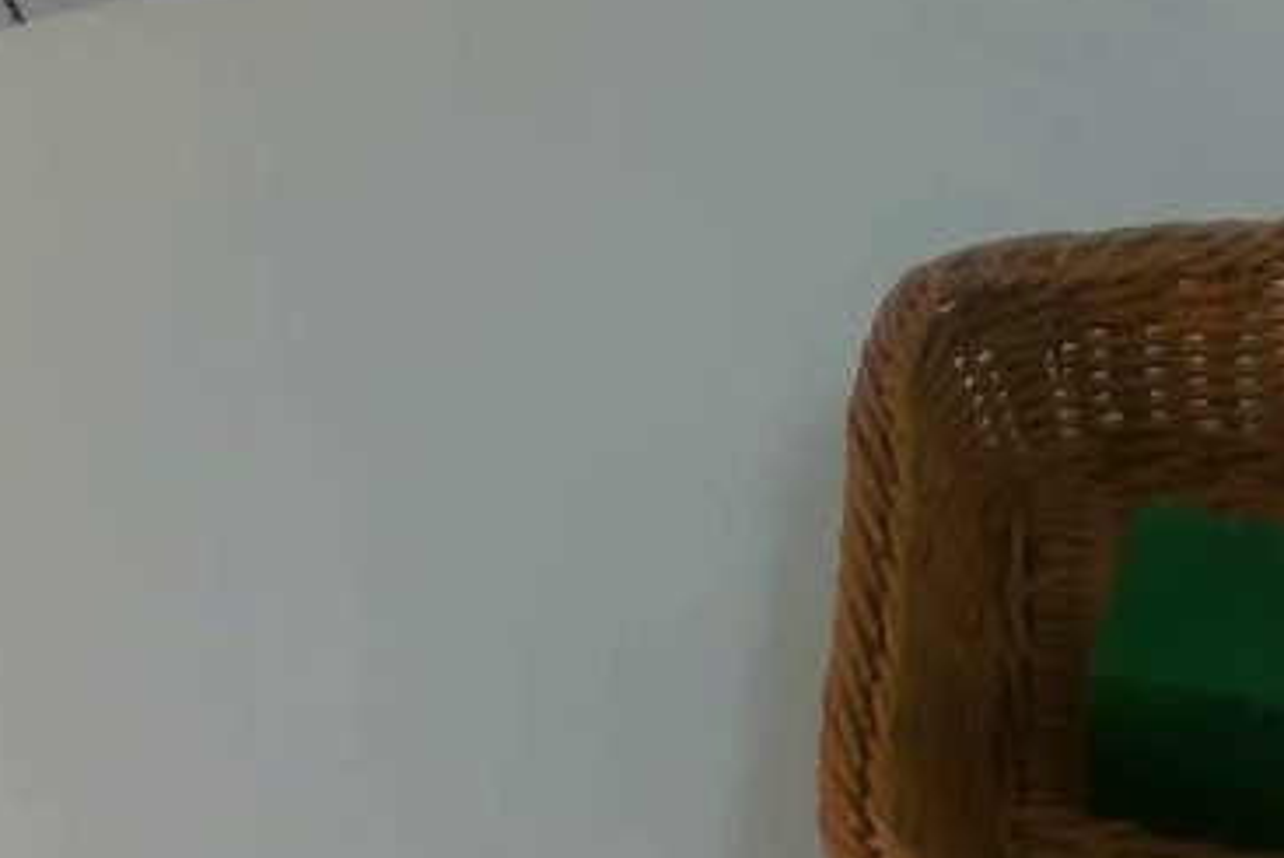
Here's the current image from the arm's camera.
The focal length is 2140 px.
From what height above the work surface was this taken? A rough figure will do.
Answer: 0.39 m
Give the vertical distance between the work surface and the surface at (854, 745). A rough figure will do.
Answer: 0.06 m
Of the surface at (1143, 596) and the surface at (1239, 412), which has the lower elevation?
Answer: The surface at (1239, 412)
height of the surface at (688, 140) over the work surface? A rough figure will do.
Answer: 0.00 m
